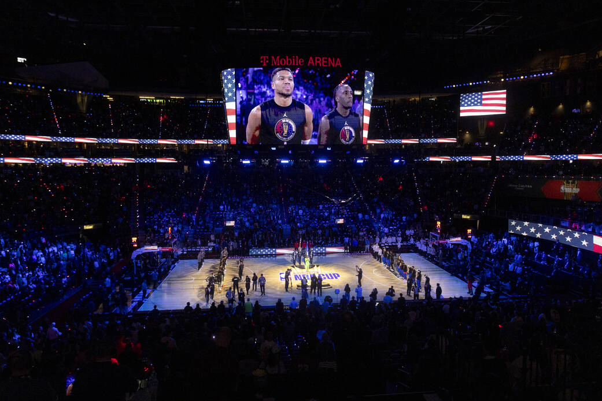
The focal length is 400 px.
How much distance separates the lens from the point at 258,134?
887 inches

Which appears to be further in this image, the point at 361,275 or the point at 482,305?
the point at 361,275

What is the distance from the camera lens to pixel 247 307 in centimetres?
1489

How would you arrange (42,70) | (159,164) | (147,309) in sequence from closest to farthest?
(147,309)
(42,70)
(159,164)

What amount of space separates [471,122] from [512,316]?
32.8 meters

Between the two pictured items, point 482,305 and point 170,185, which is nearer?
point 482,305

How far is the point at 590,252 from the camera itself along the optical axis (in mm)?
21598

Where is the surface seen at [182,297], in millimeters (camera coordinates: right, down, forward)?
(-5714, 4666, 19217)

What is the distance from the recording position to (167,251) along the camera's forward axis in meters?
25.0

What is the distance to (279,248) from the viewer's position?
2815 centimetres

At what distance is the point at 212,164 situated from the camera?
1215 inches

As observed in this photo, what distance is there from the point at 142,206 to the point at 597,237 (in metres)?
30.2

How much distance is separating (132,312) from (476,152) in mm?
32265

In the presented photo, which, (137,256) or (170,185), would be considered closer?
(137,256)

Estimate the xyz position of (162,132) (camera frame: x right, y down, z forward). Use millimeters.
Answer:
(-13302, -6569, 38258)

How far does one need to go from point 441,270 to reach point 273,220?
13.4 m

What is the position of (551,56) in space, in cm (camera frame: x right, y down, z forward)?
(2005, -1151, 3202)

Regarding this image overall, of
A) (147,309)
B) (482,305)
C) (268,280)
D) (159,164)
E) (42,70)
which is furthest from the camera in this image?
(159,164)

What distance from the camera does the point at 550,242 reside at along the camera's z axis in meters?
24.8

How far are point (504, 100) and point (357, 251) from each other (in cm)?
1584

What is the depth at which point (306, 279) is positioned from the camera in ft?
67.9

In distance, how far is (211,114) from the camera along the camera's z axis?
40893 mm

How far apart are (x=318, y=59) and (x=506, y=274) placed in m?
14.8
